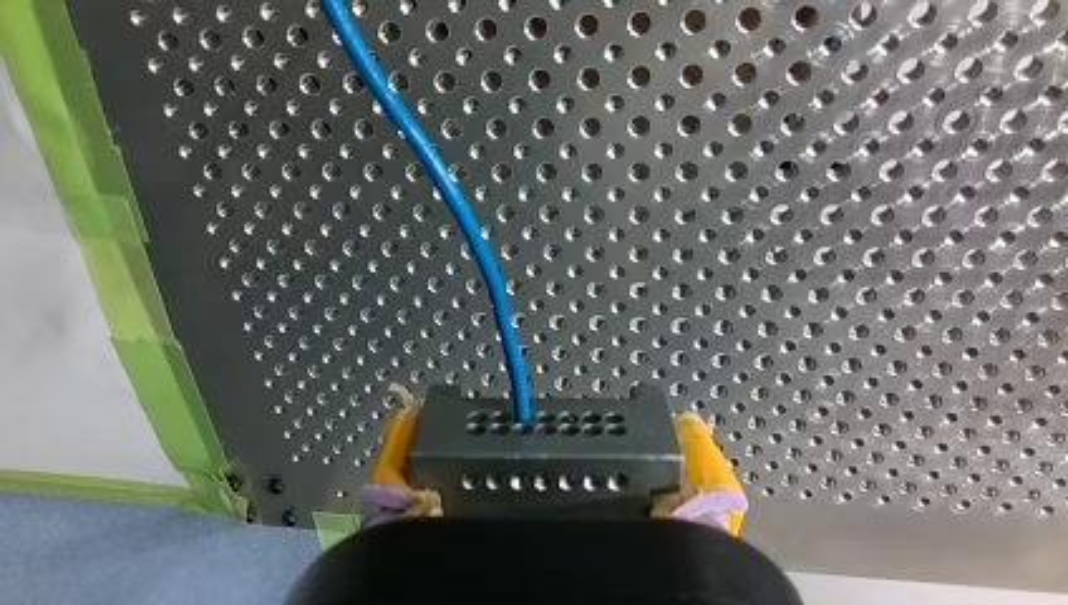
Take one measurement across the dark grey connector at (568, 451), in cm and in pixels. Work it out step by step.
Physical span: about 4.2 cm
Edges: (404, 451), (678, 451)
Apparent span = 678 - 404 = 274 px
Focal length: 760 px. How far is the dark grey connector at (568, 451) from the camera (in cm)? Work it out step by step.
Distance = focal length * physical span / apparent span = 760 * 4.2 / 274 = 11.6 cm
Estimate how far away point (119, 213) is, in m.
0.383
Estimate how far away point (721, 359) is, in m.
0.378
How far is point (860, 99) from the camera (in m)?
0.293
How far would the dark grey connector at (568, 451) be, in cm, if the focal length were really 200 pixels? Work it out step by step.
Distance = focal length * physical span / apparent span = 200 * 4.2 / 274 = 3.1 cm
